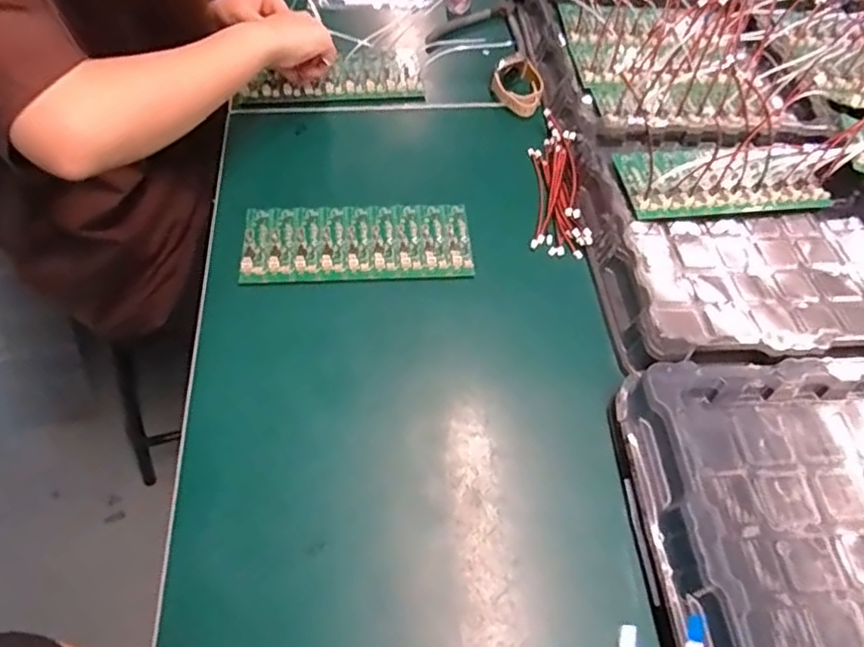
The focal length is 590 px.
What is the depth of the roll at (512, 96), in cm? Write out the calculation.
Edge pixels: (494, 69), (540, 104)
Actual span ≈ 6.3 cm
Apparent span = √((540 − 494)² + (104 − 69)²) = 58 px
Depth = focal length × actual span ÷ apparent span = 590 × 6.3 ÷ 58 = 64.1 cm
